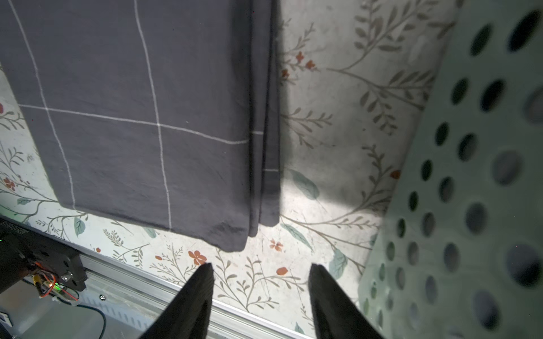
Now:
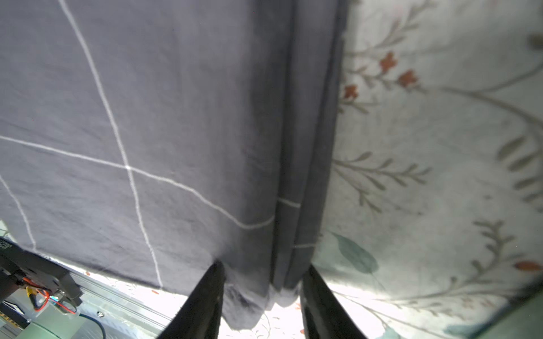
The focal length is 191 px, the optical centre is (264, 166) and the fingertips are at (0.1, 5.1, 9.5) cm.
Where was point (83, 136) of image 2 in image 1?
[132, 104]
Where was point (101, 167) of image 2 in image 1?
[140, 127]
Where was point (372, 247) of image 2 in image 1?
[313, 176]
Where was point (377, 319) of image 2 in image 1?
[327, 243]
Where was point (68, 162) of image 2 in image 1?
[117, 126]
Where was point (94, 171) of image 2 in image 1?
[134, 131]
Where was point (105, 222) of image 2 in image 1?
[134, 175]
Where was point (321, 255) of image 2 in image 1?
[284, 189]
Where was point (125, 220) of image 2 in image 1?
[151, 168]
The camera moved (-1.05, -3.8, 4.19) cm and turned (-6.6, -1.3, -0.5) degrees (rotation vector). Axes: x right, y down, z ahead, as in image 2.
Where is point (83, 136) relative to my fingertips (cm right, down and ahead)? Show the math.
Same point in image 1: (132, 104)
Lens distortion: small, but non-square pixels can throw off triangulation
Estimated depth ≈ 7.6 cm
Right of the camera = (x − centre x) × depth / focal length = (83 − 264) × 7.6 / 191 = -7.2 cm
Down from the camera = (y − centre y) × depth / focal length = (136 − 166) × 7.6 / 191 = -1.2 cm
From the fingertips = (right, down, depth) − fingertips = (-7.2, -1.2, 7.6) − (0.1, 5.1, 9.5) = (-7.3, -6.3, -1.9) cm
If I closed now, would that point be between the fingertips? no
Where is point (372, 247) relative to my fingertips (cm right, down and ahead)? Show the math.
Same point in image 1: (313, 176)
Lens distortion: small
Corrected for the turn = (313, 176) rotated by (6.6, 1.3, 0.5) degrees = (318, 154)
Parallax in y = 154 − 247 = -93 px
Pixels from centre = 154 − 166 = -12 px
Depth = (focal length × move down − pixels from centre × move ahead) / parallax = (191 × (-3.8) − (-12) × 4.19) / (-93) = (-725.8 − (-50.28)) / (-93) = -675.52 / (-93) = 7.3 cm
Right of the camera ≈ 4.2 cm
Down from the camera ≈ 2.9 cm
From the fingertips = (right, down, depth) − fingertips = (4.2, 2.9, 7.3) − (0.1, 5.1, 9.5) = (4.1, -2.2, -2.2) cm
If I closed now, would that point be between the fingertips? no
